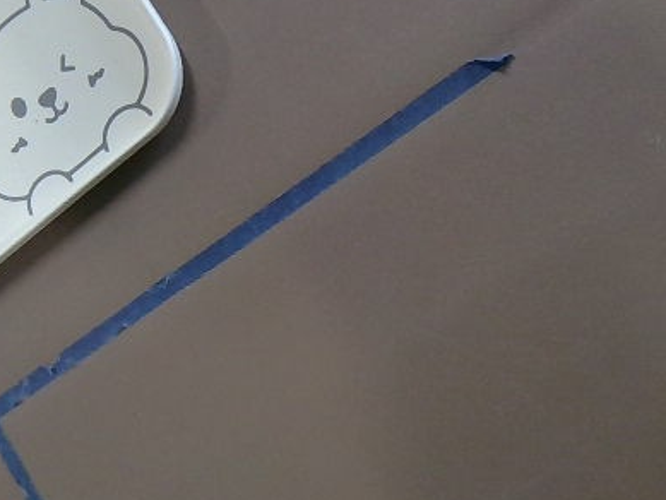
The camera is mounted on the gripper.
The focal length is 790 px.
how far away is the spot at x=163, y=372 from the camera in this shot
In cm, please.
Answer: 39
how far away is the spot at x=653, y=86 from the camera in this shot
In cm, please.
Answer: 31
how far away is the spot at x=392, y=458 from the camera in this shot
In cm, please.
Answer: 35
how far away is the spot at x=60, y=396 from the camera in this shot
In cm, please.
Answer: 41
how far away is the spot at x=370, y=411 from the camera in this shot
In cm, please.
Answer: 35
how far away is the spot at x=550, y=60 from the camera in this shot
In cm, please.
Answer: 32
